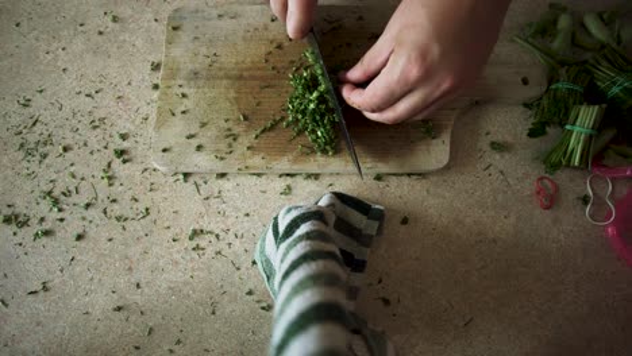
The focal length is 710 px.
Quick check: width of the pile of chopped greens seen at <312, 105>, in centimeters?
4.6 cm or so.

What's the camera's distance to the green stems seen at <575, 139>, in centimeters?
Maybe 71.4 cm.

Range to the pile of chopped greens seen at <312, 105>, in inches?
Approximately 27.7 in.

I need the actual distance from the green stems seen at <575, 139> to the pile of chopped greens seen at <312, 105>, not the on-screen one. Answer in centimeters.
Estimated: 26.9 cm.

